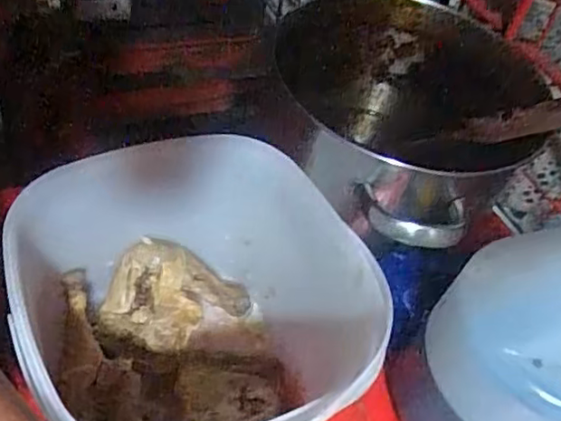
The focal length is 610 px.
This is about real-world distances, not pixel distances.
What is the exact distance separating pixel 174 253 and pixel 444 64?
1.205 feet

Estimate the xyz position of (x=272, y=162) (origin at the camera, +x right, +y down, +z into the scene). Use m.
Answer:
(-0.007, -0.035, 0.455)

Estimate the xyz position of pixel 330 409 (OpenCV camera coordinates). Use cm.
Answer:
(2.6, 10.5, 32.9)

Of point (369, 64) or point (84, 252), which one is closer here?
point (84, 252)

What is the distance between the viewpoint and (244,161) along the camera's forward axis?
46.2 centimetres

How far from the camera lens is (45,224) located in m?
0.440

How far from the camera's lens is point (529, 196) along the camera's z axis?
0.808 metres

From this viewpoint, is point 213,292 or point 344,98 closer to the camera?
point 213,292

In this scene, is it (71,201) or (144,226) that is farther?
(144,226)

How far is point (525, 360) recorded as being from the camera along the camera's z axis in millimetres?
398

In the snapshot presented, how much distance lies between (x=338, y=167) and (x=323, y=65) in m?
0.236

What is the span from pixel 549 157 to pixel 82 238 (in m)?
0.537

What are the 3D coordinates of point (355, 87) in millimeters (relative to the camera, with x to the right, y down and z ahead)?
(82, -138, 705)

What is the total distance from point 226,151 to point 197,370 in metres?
0.180

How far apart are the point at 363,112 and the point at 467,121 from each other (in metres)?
0.110

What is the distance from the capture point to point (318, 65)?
69.5 cm

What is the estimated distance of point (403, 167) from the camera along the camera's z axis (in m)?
0.472

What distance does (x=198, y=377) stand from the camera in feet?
1.600

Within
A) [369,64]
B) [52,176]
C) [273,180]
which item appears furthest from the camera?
[369,64]

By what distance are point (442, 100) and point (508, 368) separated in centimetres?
36.1

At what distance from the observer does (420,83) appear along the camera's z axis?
0.693m

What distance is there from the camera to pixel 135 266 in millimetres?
494

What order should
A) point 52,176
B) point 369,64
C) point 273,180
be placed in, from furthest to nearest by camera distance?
point 369,64, point 273,180, point 52,176
